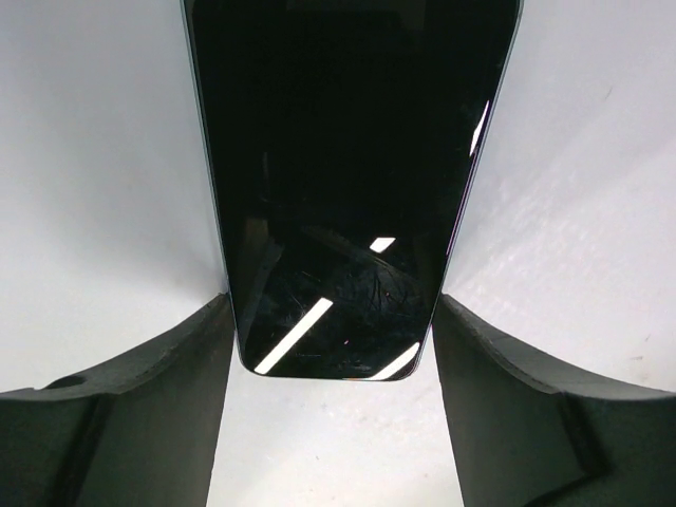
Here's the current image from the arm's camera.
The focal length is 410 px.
(1) quick check: the point at <619, 372> or the point at <174, 297> closer to cam?
[1] the point at <174, 297>
[2] the point at <619, 372>
Solution: 1
(2) what depth is the phone seen at <338, 180> at
[1] 53 mm
[2] 111 mm
Solution: 2
(3) closer one? the point at <648, 260> / the point at <444, 158>
[1] the point at <648, 260>
[2] the point at <444, 158>
Solution: 2
(4) Work out how far the point at <281, 332> is from the camera's viewpoint.
[1] 385 mm
[2] 146 mm
[3] 237 mm
Solution: 2
(5) i need the depth for the point at <636, 256>
[1] 70 mm
[2] 143 mm
Solution: 2
